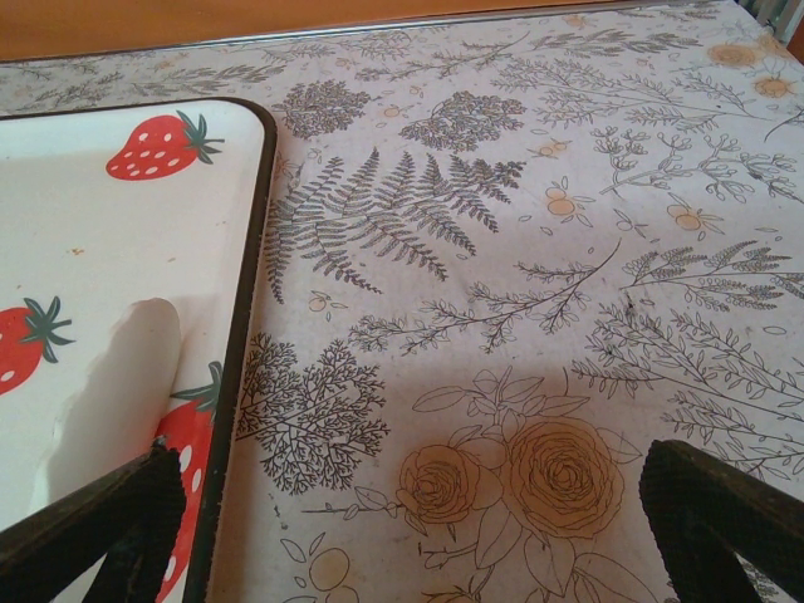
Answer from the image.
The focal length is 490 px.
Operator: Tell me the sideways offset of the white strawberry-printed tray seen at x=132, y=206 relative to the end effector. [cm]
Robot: 14.2 left
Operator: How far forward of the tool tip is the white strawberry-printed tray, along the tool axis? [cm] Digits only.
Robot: 17.4
